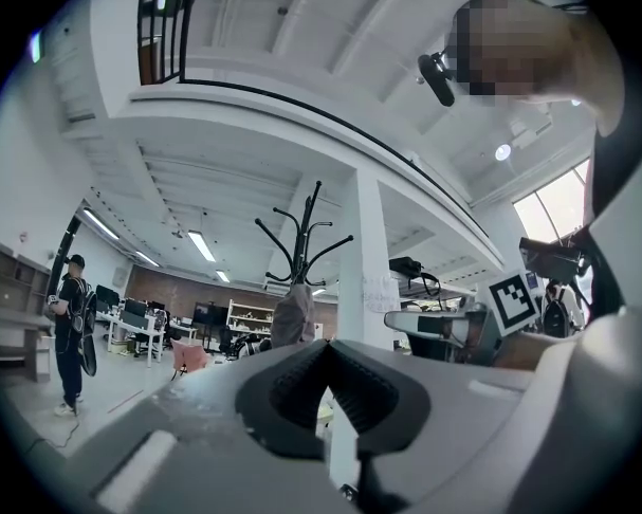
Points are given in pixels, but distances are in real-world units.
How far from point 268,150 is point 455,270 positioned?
13.842 ft

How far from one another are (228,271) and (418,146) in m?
5.94

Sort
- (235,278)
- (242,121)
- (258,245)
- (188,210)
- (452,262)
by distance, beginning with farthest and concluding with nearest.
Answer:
1. (235,278)
2. (452,262)
3. (258,245)
4. (188,210)
5. (242,121)

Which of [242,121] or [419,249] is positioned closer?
[242,121]

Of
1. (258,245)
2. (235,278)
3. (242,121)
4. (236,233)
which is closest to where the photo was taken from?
(242,121)

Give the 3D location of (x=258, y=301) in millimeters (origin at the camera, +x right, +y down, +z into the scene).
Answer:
(-1916, 1386, 4633)

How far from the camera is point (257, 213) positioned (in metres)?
2.05

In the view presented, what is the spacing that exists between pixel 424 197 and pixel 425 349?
1.88 meters

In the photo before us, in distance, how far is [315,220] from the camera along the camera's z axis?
2178mm

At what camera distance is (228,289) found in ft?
14.43

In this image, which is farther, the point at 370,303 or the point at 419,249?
the point at 419,249

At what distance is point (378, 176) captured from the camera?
1.24 meters

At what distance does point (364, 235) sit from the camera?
919mm

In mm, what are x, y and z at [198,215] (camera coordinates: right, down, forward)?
(-1885, -640, 2063)

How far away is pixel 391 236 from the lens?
2400 mm

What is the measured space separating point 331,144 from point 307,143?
240 millimetres

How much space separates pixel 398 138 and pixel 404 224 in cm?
234.4

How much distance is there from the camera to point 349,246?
1.01 m

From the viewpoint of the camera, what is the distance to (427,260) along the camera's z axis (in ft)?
10.50

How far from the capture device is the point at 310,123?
1044 mm

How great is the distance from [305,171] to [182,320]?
17.533ft

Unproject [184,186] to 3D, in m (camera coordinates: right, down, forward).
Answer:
(-1.709, -0.879, 1.545)

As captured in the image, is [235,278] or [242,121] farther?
[235,278]
